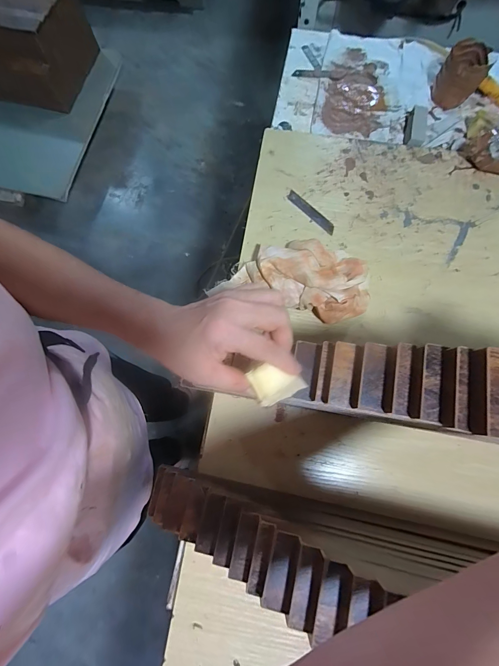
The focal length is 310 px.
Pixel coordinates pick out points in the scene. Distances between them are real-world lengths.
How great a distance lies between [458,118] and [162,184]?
1.36 metres

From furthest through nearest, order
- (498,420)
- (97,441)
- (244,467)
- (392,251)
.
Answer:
(392,251)
(244,467)
(97,441)
(498,420)

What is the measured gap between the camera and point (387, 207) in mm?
509

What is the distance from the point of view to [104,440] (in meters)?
0.33

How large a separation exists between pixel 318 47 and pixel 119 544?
0.93m

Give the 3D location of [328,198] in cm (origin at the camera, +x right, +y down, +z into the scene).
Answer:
(12.8, -21.8, 51.4)

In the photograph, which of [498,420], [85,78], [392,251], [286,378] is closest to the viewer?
[498,420]

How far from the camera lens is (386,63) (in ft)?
1.93

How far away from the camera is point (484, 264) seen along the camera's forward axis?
487 mm

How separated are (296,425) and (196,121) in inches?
68.08

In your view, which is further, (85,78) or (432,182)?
(85,78)

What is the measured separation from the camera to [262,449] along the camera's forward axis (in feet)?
1.38

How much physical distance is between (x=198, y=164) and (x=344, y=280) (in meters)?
1.46

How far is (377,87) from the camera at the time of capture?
0.58 metres

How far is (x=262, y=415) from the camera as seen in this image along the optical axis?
428 millimetres

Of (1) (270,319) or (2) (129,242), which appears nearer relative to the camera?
(1) (270,319)

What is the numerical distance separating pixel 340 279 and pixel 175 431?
1.03 m

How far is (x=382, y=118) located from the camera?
56.6cm

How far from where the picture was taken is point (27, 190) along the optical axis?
1514 millimetres

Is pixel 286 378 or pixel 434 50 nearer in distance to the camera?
pixel 286 378

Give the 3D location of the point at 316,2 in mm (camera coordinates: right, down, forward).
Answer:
(182, -904, 874)

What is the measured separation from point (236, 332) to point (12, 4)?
2013 mm

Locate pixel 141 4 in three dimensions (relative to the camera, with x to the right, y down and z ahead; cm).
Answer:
(-60.1, -181.9, 174.6)
